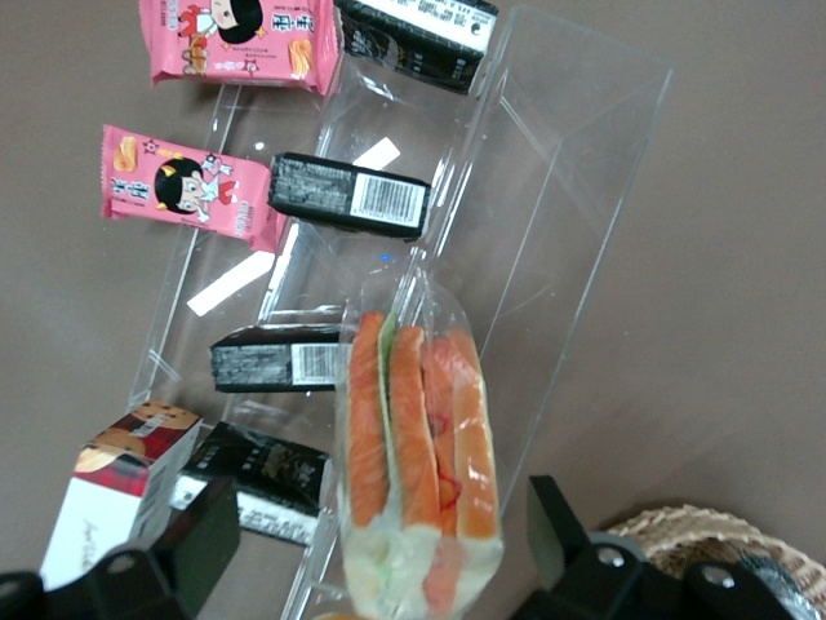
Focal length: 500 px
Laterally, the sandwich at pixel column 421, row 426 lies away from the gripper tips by 1.1 cm right.
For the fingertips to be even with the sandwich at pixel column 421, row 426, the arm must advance 0.9 cm.
